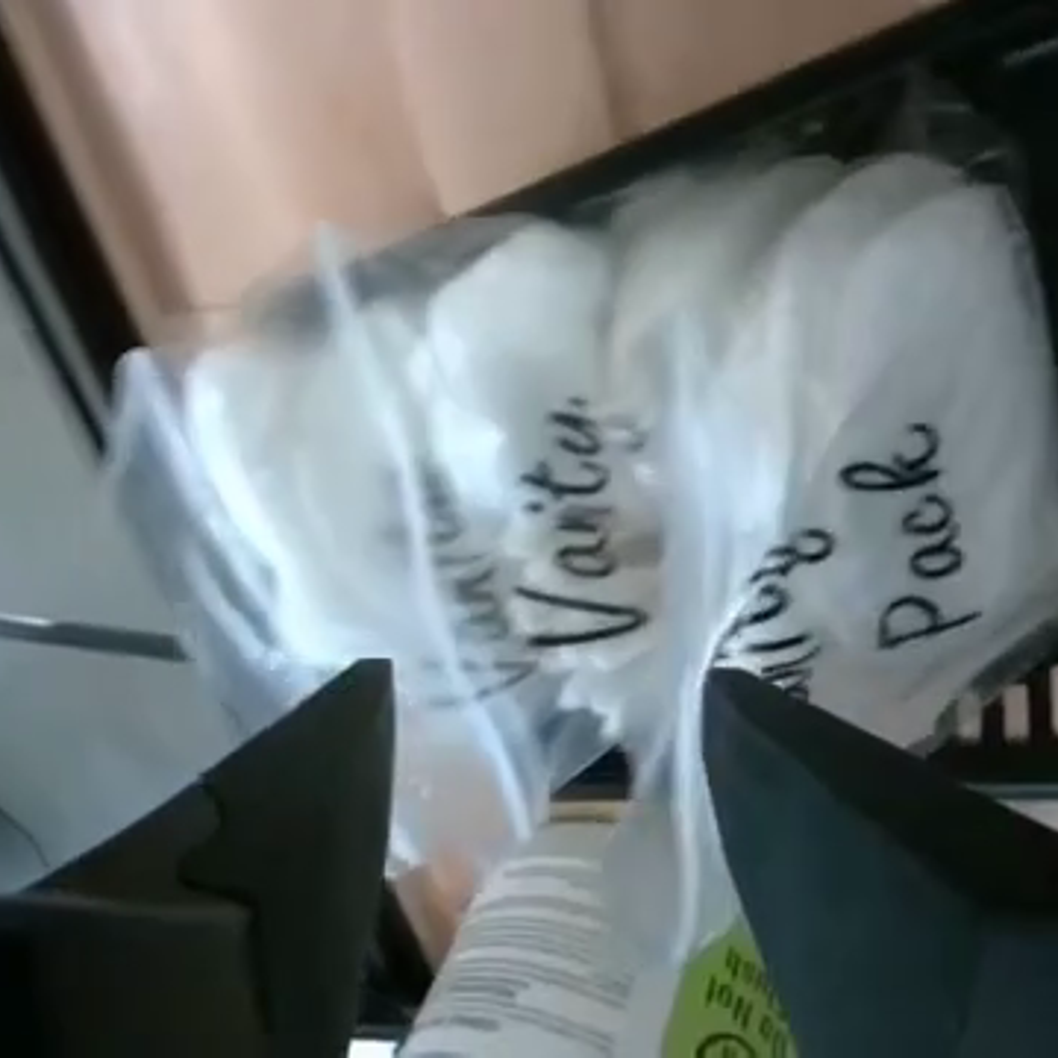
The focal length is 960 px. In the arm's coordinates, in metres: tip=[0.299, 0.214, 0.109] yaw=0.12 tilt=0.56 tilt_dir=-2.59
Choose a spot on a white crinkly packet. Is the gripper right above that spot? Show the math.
White crinkly packet: pixel (692, 486)
Where the gripper would land: (642, 578)
Offset right in the image ≈ 0.005 m
Offset up in the image ≈ 0.016 m
Image right, in the arm's axes = (cos(yaw), sin(yaw)) = (cos(0.12), sin(0.12)) = (0.993, 0.120)
Image up, in the arm's axes = (-sin(yaw), cos(yaw)) = (-0.120, 0.993)
Move = offset right × image right + offset up × image up = 0.005 × (0.993, 0.120) + 0.016 × (-0.120, 0.993) = (0.003, 0.016) m
Goal = tip + move = (0.299, 0.214) + (0.003, 0.016) = (0.302, 0.230) m
Distance to move = √(0.003² + 0.016²) = 0.016 m
Lined up (within 0.02 m)? 0.016 < 0.02, so yes
